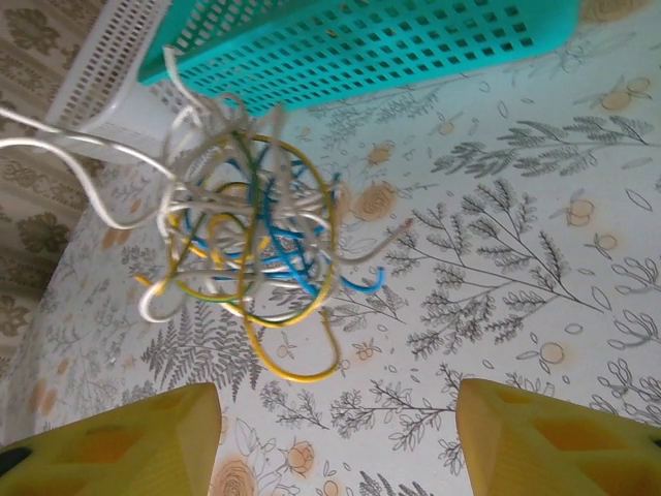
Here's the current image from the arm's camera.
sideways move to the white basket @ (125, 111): 187 millimeters left
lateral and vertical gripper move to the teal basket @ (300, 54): 21 millimeters left, 75 millimeters up
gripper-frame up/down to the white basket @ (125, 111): 31 millimeters up
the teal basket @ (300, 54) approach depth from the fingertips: 224 millimeters
